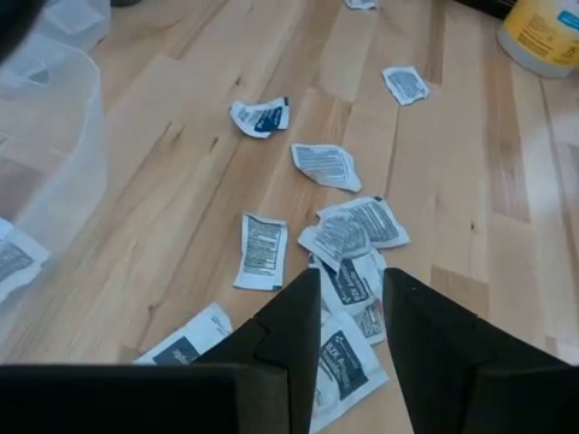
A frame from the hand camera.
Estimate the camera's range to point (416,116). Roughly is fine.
36 centimeters.
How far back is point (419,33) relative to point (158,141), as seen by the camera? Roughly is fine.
17 centimeters, approximately.
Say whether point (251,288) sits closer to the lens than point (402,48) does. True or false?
true
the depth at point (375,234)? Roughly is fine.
Maybe 27 centimeters.
